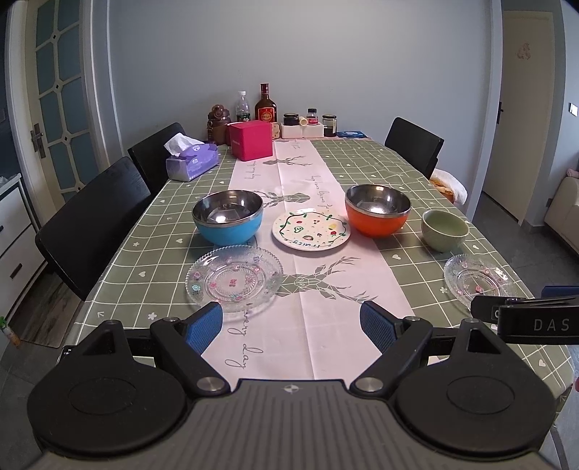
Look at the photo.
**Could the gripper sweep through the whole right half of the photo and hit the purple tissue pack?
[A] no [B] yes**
A

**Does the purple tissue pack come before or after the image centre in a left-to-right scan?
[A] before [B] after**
A

